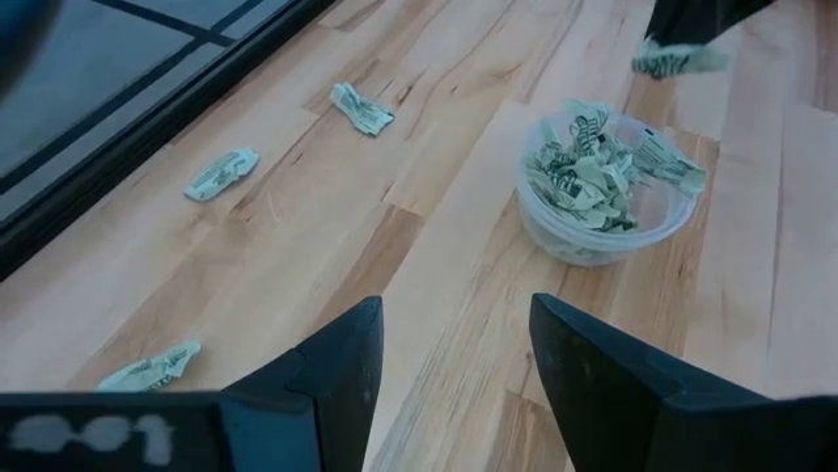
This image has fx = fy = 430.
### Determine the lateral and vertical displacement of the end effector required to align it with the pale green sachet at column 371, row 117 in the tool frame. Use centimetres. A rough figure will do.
left 5; up 3

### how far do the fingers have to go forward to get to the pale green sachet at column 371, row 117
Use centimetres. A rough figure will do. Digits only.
27

